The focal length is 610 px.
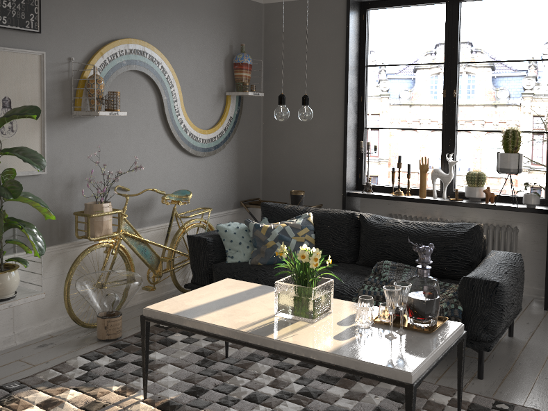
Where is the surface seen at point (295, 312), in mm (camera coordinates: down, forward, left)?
(515, 3019, -104)

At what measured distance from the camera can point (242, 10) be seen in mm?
5750

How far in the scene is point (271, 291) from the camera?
3518 mm

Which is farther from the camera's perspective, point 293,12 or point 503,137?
point 293,12

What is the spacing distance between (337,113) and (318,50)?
0.64 metres

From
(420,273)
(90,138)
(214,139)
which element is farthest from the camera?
(214,139)

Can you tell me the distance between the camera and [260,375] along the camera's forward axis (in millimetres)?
3590

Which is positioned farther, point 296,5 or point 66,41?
point 296,5

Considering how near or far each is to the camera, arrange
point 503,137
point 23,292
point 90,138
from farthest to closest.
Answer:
1. point 503,137
2. point 90,138
3. point 23,292

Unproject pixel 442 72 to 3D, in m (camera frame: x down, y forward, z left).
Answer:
(-7.87, 35.81, -10.00)

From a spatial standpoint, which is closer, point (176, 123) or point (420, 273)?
point (420, 273)

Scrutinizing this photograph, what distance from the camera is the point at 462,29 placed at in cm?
3486

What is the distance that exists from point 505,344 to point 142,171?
2.93 metres

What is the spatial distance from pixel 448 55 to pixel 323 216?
6.25 feet

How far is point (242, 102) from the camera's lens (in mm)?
5835

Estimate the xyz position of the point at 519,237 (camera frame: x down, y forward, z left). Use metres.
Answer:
(0.27, 5.25, -2.09)

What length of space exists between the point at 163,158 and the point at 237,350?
71.8 inches

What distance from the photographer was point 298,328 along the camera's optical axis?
9.57 ft

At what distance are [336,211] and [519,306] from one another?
4.72 ft

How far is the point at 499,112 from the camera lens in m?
34.4

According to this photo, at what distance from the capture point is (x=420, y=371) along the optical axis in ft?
8.25

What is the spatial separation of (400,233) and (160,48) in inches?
94.1

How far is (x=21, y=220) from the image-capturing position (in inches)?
146
